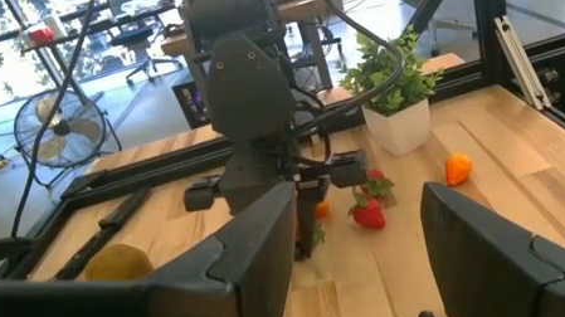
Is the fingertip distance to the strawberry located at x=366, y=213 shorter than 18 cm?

No.

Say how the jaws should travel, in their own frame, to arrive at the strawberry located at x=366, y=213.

Right by 2.9 cm / down by 17.5 cm / forward by 28.0 cm.

